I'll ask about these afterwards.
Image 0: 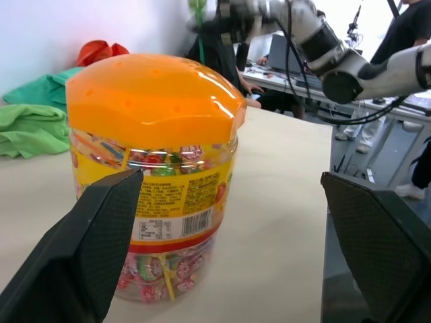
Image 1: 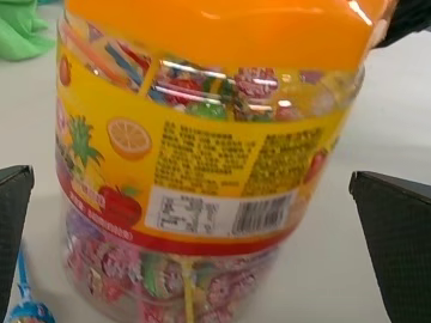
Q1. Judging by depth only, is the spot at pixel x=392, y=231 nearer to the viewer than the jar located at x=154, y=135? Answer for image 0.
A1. yes

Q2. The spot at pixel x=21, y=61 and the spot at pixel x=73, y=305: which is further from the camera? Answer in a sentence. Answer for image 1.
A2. From the camera's viewpoint, the farther of the spot at pixel x=21, y=61 and the spot at pixel x=73, y=305 is the spot at pixel x=21, y=61.

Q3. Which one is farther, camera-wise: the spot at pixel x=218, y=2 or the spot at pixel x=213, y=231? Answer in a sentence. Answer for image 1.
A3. Checking the spot at pixel x=218, y=2 against the spot at pixel x=213, y=231, the farther from the camera turns out to be the spot at pixel x=213, y=231.

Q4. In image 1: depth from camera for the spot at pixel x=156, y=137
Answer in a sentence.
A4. The spot at pixel x=156, y=137 appears at a camera distance of 166 millimetres.

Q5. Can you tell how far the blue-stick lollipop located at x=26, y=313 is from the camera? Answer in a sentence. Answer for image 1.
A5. In camera coordinates, the blue-stick lollipop located at x=26, y=313 has a depth of 236 millimetres.

